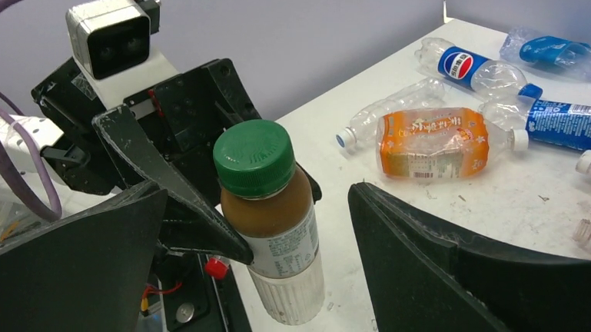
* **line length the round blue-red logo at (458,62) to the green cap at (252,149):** 586 mm.
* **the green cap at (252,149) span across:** 37 mm.
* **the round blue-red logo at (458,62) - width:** 49 mm.
